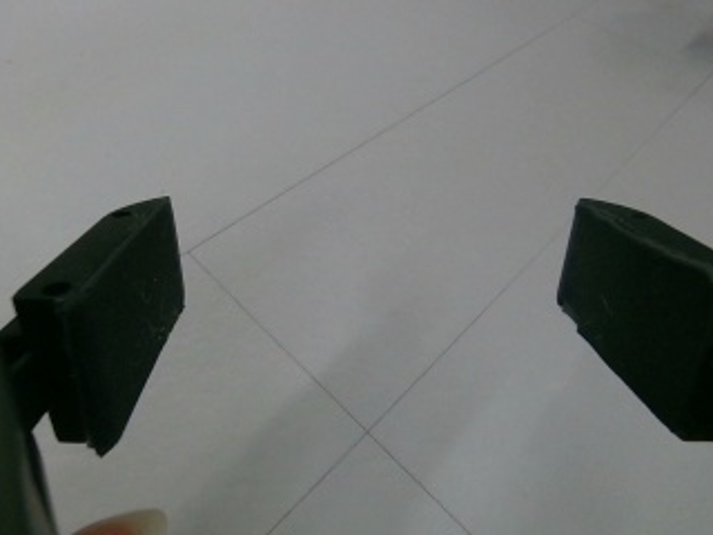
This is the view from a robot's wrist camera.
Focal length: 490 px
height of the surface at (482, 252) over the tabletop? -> 0 mm
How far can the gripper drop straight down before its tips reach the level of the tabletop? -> 63 mm
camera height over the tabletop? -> 146 mm
